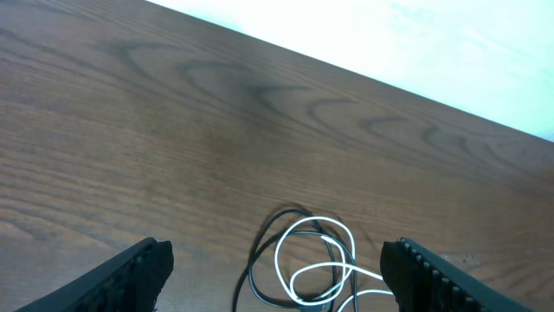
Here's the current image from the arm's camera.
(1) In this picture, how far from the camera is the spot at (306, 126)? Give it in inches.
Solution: The camera is 17.6 inches from the spot at (306, 126).
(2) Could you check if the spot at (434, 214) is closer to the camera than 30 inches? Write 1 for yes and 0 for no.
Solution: 1
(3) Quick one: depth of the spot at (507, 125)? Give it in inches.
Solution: Approximately 24.9 inches.
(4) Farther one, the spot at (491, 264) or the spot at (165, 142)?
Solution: The spot at (491, 264) is more distant.
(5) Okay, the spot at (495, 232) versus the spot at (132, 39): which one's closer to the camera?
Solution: I'd say the spot at (132, 39).
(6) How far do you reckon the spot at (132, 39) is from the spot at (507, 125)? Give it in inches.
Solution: Roughly 30.4 inches.
